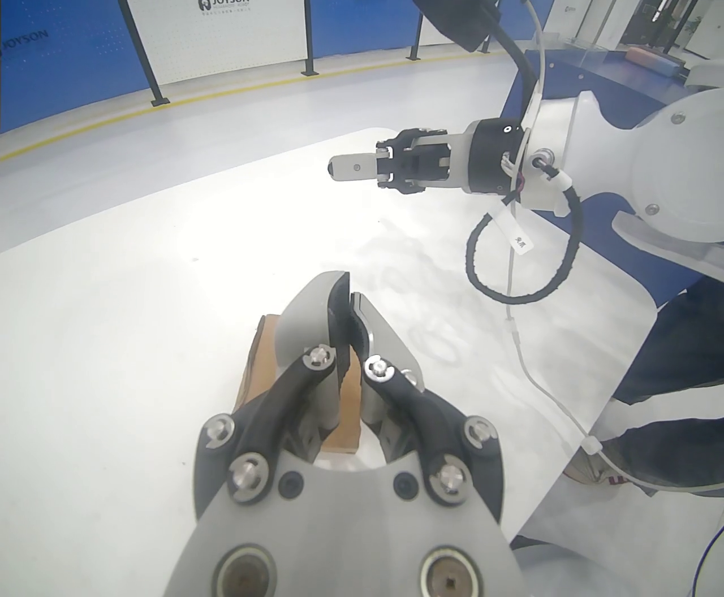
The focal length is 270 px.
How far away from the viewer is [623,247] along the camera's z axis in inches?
14.58

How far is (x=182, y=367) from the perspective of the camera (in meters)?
0.262

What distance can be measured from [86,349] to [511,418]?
1.406 feet

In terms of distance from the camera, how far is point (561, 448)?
0.231 metres

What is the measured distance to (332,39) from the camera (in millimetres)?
2569

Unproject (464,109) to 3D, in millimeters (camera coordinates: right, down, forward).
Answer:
(1022, -1712, 2378)

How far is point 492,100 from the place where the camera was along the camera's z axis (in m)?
2.541

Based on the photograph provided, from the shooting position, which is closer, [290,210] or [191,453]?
[191,453]

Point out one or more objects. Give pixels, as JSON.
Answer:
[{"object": "carton", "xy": [257, 362]}]

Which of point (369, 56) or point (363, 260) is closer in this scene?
point (363, 260)

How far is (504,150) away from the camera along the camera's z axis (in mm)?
184

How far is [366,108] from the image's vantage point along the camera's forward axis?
2.270m

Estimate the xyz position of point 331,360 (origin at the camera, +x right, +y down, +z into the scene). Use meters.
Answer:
(-0.006, 0.020, 0.087)

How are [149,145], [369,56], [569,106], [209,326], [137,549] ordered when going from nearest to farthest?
[569,106]
[137,549]
[209,326]
[149,145]
[369,56]

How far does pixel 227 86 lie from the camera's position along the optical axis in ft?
7.902

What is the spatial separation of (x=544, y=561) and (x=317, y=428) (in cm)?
61.7

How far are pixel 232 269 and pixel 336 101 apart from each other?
103.74 inches

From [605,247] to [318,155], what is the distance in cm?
50.1
